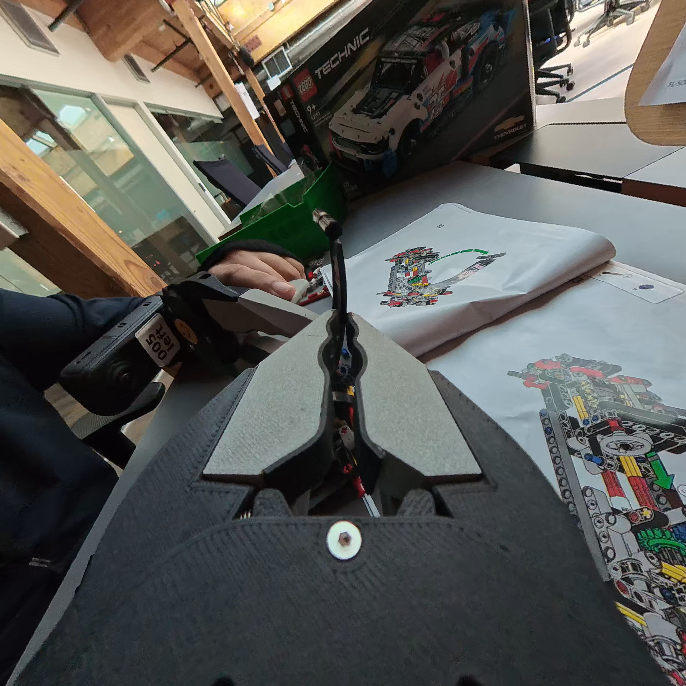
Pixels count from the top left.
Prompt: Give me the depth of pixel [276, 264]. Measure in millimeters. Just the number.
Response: 237

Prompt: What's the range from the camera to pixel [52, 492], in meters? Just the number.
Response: 0.305

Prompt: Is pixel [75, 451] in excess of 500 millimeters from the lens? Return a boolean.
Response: False

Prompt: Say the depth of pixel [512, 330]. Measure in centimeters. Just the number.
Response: 20.5

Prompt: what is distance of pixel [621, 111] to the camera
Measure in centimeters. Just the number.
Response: 36.6

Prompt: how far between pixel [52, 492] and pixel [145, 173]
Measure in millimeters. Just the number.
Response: 4905

